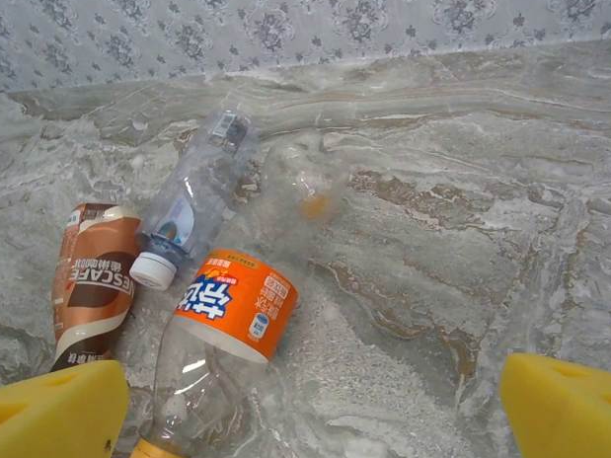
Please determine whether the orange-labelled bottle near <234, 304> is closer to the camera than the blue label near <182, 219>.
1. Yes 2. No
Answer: 1. Yes
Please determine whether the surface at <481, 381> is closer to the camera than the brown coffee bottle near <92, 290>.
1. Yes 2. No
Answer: 1. Yes
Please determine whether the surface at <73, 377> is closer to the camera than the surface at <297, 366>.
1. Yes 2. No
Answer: 1. Yes
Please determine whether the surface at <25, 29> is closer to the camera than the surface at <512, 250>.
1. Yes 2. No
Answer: 2. No
